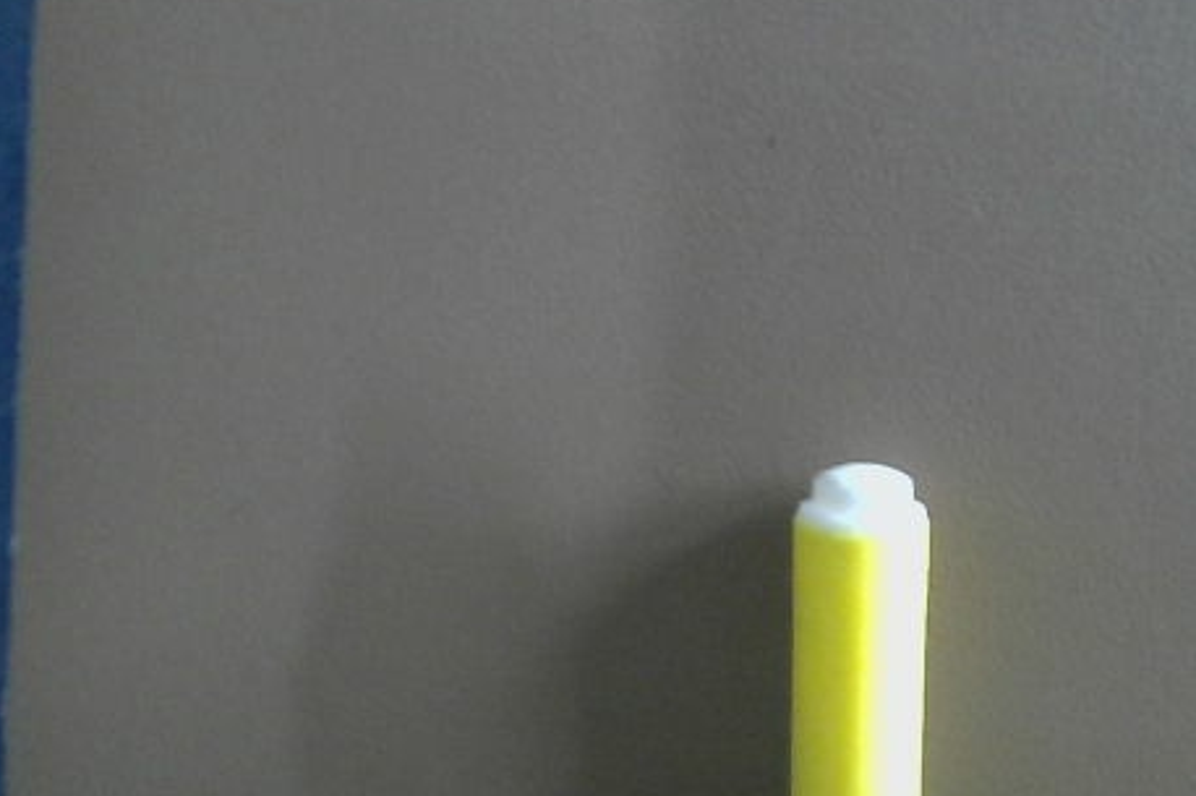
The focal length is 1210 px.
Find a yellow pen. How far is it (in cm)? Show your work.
Pixel: (863, 528)
Edge pixels: (791, 732), (919, 734)
Span in the image = √((919 - 791)² + (734 - 732)²) = 128 px
True span ≈ 1.5 cm
Depth = focal length × true span / span in the image = 1210 × 1.5 / 128 = 14.2 cm
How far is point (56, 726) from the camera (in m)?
0.154
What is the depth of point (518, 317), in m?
0.150
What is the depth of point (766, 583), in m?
0.153
